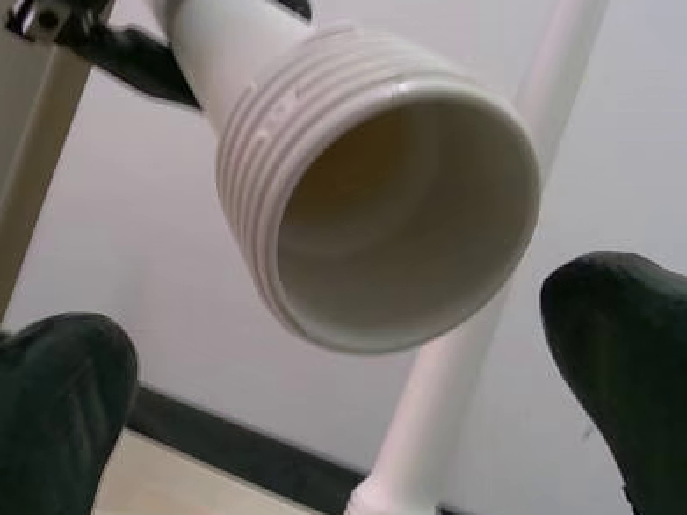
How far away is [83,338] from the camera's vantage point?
3.27 inches

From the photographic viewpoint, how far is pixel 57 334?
81 millimetres

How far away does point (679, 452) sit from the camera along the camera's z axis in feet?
0.25

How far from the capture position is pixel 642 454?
8.2cm

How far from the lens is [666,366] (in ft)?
0.26

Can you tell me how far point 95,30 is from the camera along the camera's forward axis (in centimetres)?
20.6

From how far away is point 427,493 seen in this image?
1.129ft

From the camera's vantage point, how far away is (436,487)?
0.35m
